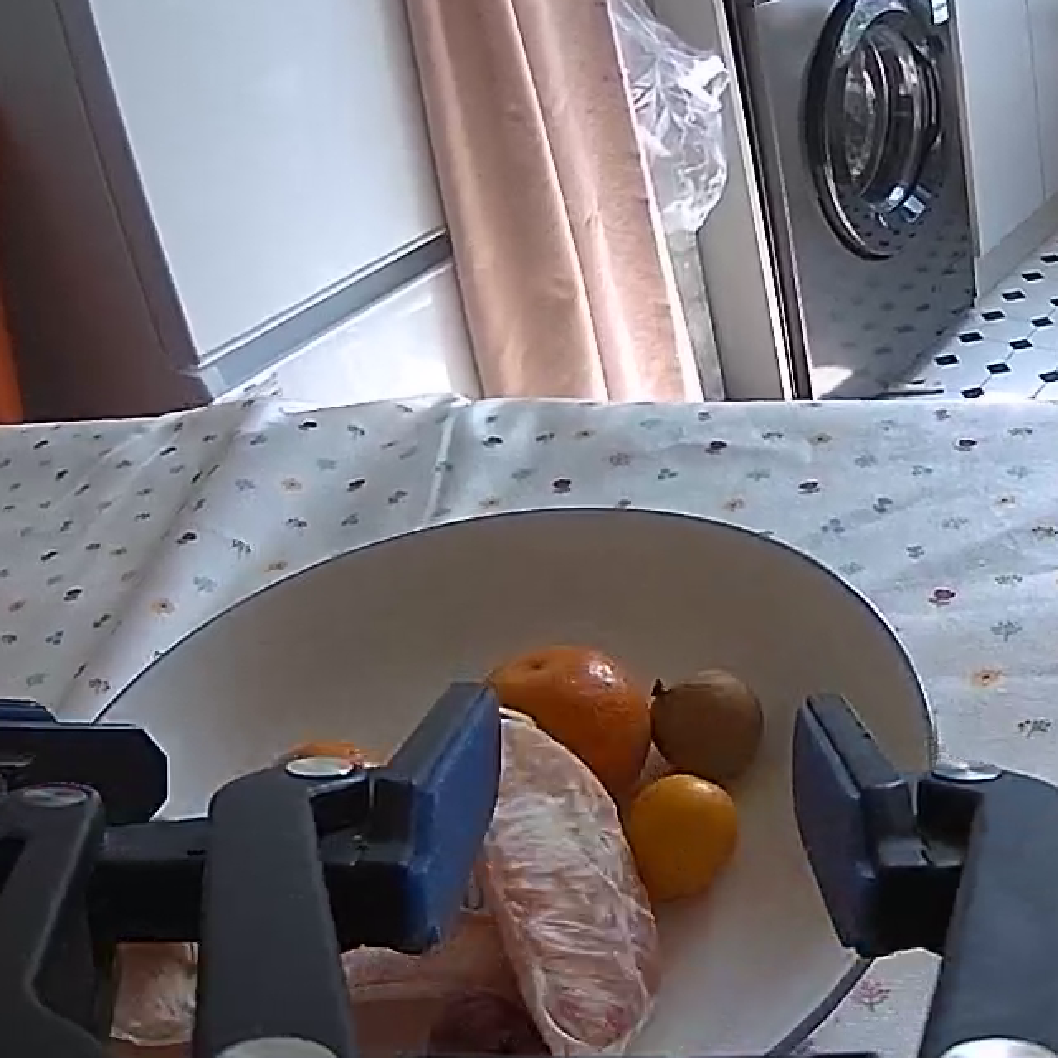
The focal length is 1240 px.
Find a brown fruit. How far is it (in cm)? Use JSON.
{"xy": [701, 718], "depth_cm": 27.4}
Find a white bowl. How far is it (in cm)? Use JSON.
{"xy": [352, 643], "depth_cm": 33.0}
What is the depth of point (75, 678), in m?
0.380
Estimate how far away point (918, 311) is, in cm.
204.5
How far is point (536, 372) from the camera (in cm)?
135.1
